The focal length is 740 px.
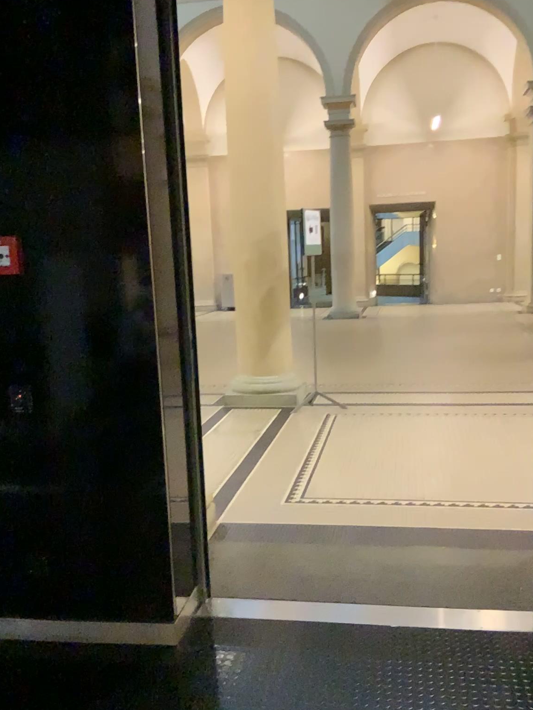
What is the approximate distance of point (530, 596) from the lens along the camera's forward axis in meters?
2.95

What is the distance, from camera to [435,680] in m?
2.44

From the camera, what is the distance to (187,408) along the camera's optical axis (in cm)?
286

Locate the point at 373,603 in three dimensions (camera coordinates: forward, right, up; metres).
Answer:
(2.96, 0.43, -1.00)

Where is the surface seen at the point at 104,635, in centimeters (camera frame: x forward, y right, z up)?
(279, -61, -105)

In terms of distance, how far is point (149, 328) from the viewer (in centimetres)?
262

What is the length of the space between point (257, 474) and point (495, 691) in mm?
2505

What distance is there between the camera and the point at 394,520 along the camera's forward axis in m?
3.87

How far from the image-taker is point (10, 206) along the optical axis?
8.68 ft

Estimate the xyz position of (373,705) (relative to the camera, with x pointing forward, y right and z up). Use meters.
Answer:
(2.34, 0.34, -1.12)

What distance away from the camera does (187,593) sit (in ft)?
9.77

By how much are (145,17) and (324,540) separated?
2445 mm

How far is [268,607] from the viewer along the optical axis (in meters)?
2.97

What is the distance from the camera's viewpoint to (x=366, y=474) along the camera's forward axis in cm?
461
